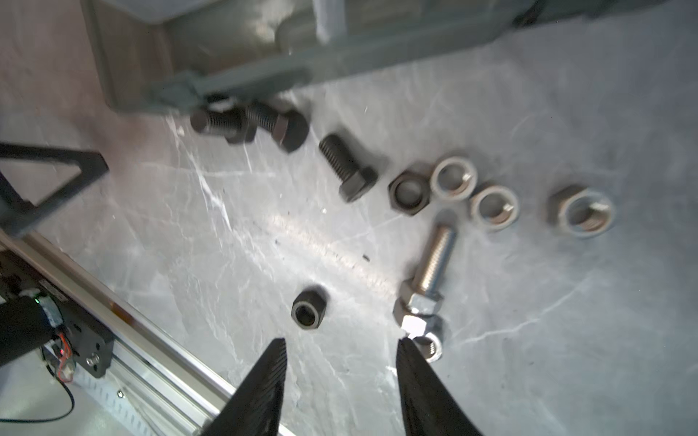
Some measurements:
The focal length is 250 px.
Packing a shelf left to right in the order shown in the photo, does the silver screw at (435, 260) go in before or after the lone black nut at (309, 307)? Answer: after
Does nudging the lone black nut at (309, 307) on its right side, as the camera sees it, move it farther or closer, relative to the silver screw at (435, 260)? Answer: farther
